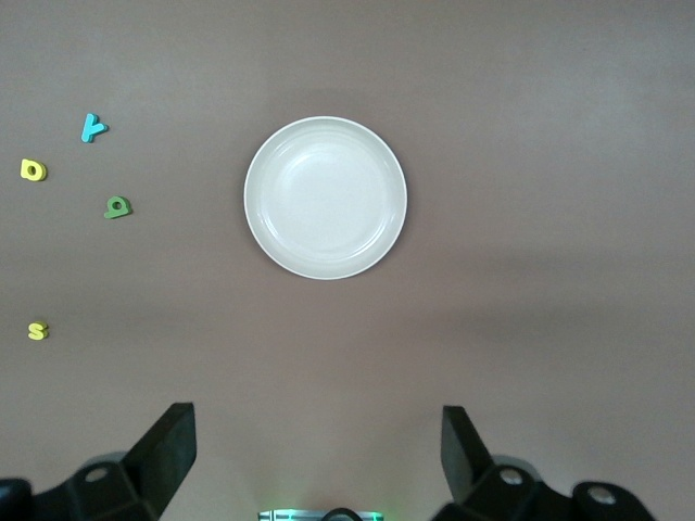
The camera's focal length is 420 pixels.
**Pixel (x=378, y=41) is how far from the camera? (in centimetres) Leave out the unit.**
49.1

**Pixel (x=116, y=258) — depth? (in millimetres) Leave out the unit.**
553

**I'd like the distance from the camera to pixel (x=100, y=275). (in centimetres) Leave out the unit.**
55.8

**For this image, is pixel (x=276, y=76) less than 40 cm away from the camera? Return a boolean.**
False

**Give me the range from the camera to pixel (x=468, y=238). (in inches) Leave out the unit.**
21.6

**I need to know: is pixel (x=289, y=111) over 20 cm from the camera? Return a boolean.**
True

